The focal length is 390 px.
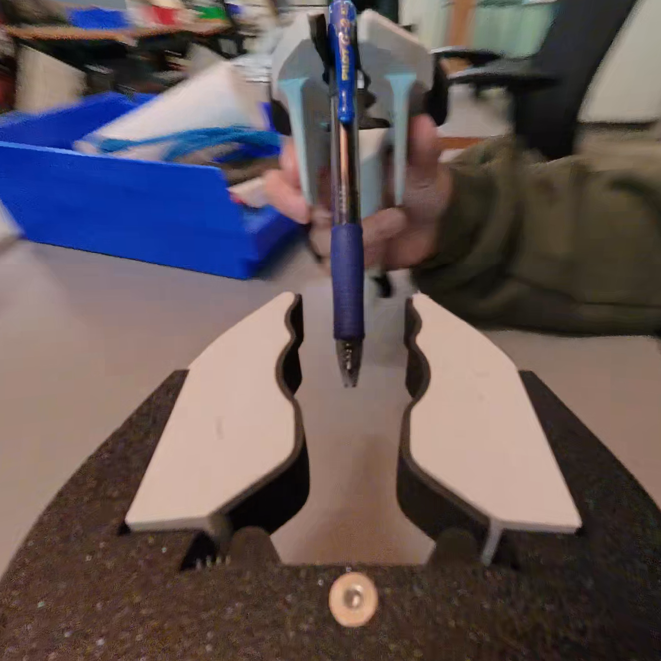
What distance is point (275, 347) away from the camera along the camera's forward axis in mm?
101

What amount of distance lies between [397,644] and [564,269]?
28.3 centimetres

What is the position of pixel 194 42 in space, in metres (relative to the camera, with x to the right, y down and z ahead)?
(-1.186, -2.571, 3.614)

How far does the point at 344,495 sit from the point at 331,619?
0.16 meters

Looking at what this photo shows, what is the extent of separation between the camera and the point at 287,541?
0.604 ft

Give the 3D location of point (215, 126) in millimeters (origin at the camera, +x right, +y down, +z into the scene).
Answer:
(-112, -202, 400)

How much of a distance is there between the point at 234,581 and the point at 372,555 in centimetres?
14.7

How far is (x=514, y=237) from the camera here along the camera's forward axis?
0.870ft

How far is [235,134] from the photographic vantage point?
38.3 centimetres

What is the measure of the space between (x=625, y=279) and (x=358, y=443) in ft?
0.73

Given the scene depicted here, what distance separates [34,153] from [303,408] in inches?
11.97

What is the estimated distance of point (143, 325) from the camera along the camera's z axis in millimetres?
315

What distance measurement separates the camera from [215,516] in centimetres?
6.3

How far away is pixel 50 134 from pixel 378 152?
0.42 m

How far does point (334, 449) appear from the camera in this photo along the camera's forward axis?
220 millimetres

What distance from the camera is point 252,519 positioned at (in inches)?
2.65

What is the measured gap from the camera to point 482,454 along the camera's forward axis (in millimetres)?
70

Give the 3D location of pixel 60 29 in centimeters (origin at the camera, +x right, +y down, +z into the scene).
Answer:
(-165.5, -185.9, 256.5)
